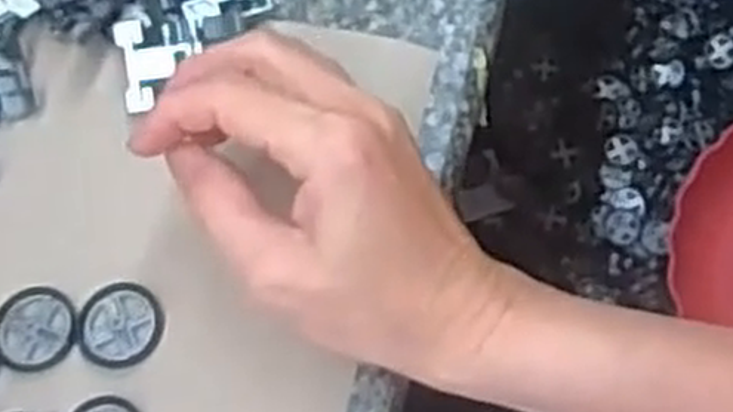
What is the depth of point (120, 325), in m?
0.393
